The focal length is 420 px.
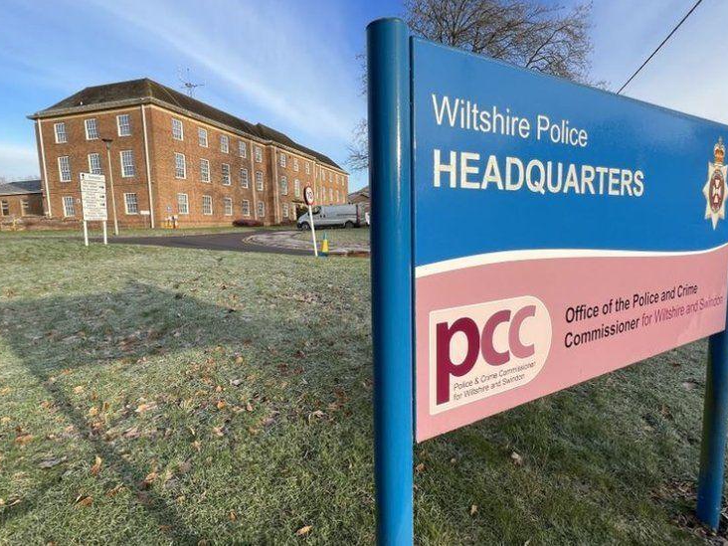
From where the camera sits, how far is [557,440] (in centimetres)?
320

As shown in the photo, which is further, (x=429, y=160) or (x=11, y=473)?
(x=11, y=473)

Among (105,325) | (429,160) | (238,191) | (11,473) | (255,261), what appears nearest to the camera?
(429,160)

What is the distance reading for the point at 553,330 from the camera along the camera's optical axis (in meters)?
1.59

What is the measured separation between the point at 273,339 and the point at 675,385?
14.2ft

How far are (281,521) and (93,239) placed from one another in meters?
20.4

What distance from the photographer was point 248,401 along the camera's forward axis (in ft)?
12.1

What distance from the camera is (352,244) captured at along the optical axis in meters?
18.8

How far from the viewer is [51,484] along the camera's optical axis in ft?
8.59

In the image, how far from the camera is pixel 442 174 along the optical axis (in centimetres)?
118

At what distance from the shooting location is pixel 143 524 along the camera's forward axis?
232cm

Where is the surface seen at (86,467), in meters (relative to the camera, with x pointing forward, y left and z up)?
(2.79, 1.85, -1.29)

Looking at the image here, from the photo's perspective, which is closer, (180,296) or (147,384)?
(147,384)

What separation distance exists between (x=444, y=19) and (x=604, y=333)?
2580cm

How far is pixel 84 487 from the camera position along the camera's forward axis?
2588 mm

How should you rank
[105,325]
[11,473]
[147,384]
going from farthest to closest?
1. [105,325]
2. [147,384]
3. [11,473]

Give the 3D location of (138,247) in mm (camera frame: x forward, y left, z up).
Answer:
(13367, 7176, 827)

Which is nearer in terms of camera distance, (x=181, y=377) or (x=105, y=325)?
(x=181, y=377)

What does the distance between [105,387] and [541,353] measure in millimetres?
3996

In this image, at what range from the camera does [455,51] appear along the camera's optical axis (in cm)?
118

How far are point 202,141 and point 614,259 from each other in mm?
42101

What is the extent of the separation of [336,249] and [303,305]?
9699mm

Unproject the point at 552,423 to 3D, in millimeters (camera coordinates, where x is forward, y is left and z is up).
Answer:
(3426, -1536, -1223)
